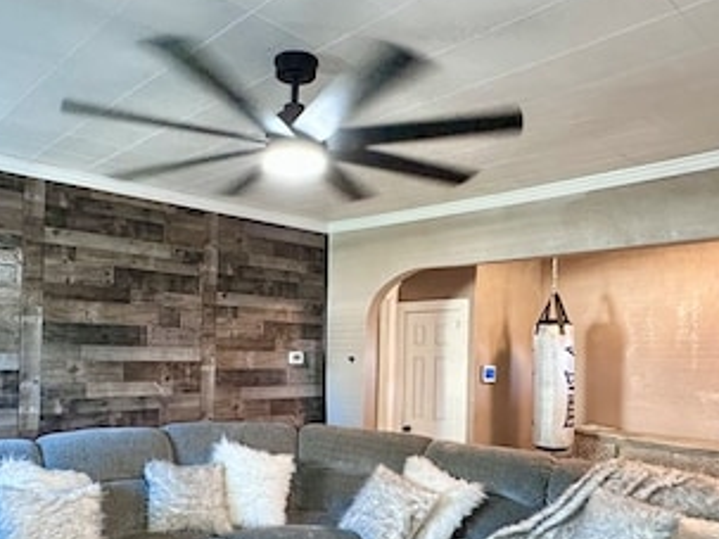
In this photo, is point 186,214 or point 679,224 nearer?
point 679,224

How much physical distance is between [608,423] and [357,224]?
2920 mm

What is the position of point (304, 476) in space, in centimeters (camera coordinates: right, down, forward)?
(-39, 142, 408)

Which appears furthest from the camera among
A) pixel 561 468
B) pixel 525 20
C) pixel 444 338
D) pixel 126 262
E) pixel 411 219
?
pixel 444 338

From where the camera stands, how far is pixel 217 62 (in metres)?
2.45

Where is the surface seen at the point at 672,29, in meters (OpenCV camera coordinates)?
(1.02, -0.77, 2.29)

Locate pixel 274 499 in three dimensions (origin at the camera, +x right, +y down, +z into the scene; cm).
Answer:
(-54, 144, 367)

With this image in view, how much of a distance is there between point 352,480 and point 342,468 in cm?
12

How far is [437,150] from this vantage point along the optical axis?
11.3 ft

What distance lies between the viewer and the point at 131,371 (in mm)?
4056

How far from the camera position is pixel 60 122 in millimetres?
3072

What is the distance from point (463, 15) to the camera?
216 cm

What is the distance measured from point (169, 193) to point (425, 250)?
191 centimetres

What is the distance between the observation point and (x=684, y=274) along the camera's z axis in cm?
556

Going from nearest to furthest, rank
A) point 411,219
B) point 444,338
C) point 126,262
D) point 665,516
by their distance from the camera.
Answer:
point 665,516 < point 126,262 < point 411,219 < point 444,338

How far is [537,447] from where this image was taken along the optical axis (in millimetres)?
5387

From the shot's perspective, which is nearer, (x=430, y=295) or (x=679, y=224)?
(x=679, y=224)

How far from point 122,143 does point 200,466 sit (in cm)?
195

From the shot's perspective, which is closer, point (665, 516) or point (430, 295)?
point (665, 516)

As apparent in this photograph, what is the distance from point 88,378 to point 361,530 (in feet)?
6.53

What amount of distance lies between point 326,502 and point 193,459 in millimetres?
915

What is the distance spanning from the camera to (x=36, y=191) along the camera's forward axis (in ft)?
12.3

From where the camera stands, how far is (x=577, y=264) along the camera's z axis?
6161 mm
